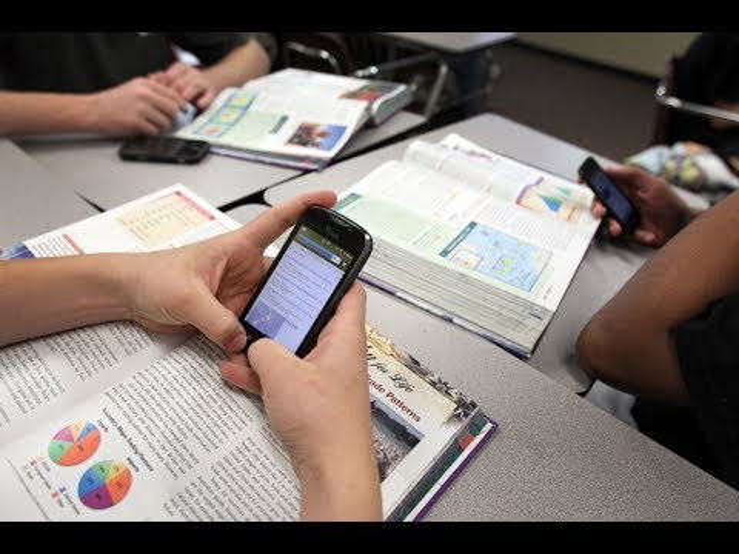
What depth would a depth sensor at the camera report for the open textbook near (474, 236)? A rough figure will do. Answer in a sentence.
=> That's 60 cm.
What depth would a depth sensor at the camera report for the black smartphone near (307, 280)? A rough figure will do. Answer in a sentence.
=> That's 46 cm.
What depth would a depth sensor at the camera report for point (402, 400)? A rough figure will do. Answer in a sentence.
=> That's 45 cm.
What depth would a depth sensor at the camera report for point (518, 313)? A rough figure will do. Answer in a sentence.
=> That's 53 cm.
